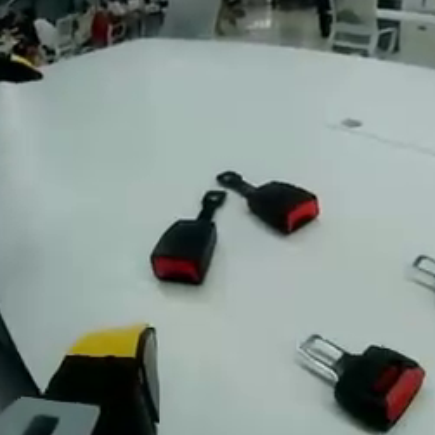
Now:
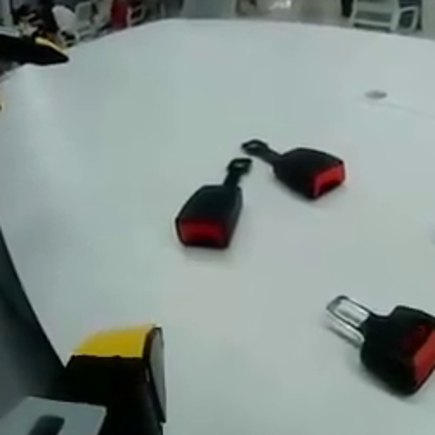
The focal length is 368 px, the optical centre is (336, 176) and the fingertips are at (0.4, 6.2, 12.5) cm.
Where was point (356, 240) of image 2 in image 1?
[329, 276]
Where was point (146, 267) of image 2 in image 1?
[121, 302]
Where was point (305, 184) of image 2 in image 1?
[279, 219]
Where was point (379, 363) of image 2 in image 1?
[353, 402]
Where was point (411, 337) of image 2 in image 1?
[383, 376]
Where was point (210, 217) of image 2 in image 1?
[185, 252]
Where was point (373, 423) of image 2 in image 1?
out of view
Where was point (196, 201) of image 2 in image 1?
[171, 236]
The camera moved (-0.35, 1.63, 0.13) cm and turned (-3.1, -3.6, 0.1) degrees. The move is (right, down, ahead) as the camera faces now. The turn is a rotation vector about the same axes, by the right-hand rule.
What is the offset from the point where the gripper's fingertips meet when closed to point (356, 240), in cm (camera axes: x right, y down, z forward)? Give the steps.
Same point in image 1: (329, 276)
Lens distortion: too large to triangulate
Estimated depth ≈ 33.9 cm
Right of the camera = (x - centre x) × depth / focal length = (356 - 336) × 33.9 / 368 = 1.8 cm
Down from the camera = (y - centre y) × depth / focal length = (240 - 176) × 33.9 / 368 = 5.9 cm
Offset = (right, down, depth) - fingertips = (1.8, 5.9, 33.9) - (0.4, 6.2, 12.5) = (1.4, -0.3, 21.4) cm
Between the fingers? no
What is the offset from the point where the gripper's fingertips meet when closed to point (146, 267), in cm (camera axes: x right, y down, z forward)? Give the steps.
Same point in image 1: (121, 302)
Lens distortion: too large to triangulate
Estimated depth ≈ 29.6 cm
Right of the camera ≈ -17.4 cm
Down from the camera ≈ 8.4 cm
Offset = (right, down, depth) - fingertips = (-17.4, 8.4, 29.6) - (0.4, 6.2, 12.5) = (-17.8, 2.2, 17.1) cm
Between the fingers? no
